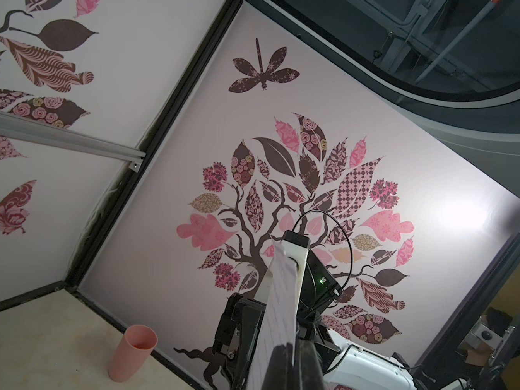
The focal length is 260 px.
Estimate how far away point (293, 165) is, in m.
0.785
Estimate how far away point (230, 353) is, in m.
0.272
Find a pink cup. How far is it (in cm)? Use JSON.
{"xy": [137, 343], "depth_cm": 66.0}
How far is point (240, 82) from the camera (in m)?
0.784
